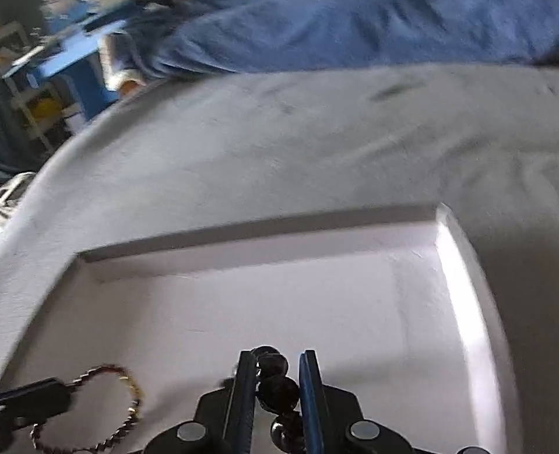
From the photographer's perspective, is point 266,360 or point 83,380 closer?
point 266,360

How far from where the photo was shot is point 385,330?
18.7cm

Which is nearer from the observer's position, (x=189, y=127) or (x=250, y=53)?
(x=189, y=127)

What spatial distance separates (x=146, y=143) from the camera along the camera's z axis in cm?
58.4

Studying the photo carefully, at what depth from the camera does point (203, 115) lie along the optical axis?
620 millimetres

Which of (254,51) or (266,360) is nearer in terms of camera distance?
(266,360)

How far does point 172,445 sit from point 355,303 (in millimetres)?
158

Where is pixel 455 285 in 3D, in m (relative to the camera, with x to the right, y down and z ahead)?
(0.101, 0.031, 0.187)

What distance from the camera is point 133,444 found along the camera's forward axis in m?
0.160

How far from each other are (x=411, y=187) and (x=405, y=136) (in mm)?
107

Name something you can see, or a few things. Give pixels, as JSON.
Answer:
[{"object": "large black bead bracelet", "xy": [278, 401]}]

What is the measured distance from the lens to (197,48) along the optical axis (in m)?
0.850

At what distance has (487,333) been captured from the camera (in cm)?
13.9

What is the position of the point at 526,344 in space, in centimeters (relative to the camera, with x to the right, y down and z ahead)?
(13.7, 5.9, 15.5)

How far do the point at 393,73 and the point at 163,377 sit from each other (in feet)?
2.119

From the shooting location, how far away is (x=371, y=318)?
0.196 meters

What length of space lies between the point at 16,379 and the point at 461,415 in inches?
11.07

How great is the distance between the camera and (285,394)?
11.3 cm
